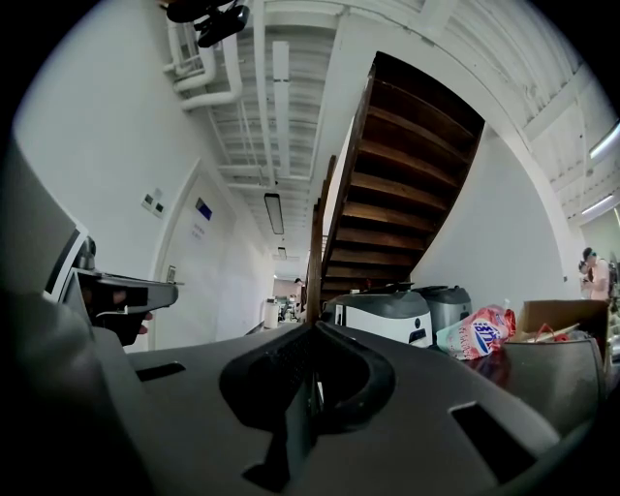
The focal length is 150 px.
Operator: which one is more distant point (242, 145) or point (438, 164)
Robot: Looks like point (242, 145).
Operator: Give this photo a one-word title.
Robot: Workshop
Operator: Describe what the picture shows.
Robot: A fisheye view past a dark gripper shows the underside of a wooden staircase, a white door, a white-and-black machine, a red and white plastic bag and an open cardboard box in a white-walled room.
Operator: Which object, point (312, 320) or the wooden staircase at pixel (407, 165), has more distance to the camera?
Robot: It's point (312, 320).
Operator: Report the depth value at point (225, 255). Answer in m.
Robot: Roughly 2.02 m.
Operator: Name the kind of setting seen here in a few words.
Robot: Indoor room with white walls and exposed ceiling pipes
